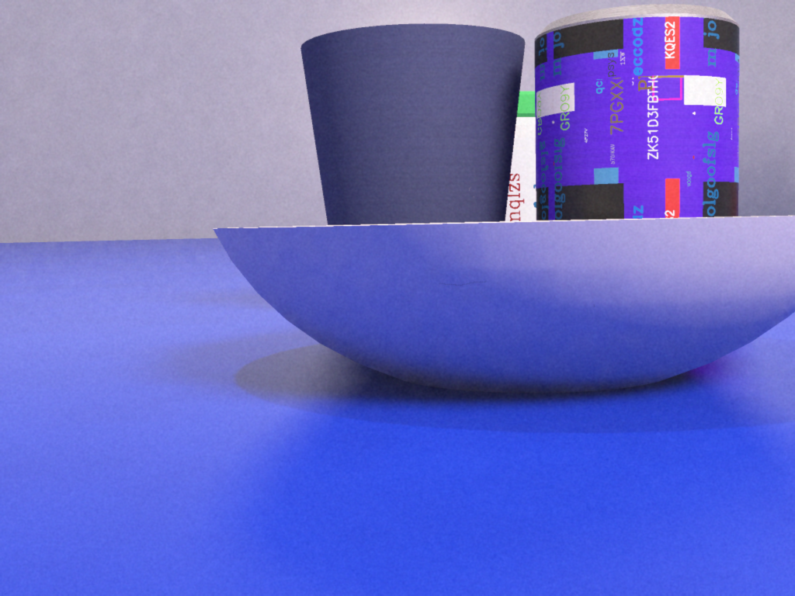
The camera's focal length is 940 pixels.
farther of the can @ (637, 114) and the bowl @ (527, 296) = the can
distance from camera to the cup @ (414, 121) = 34.7 centimetres
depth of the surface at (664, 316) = 17.7 centimetres
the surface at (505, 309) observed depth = 17.4 centimetres
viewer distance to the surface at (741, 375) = 22.3 centimetres
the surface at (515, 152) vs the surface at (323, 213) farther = the surface at (323, 213)
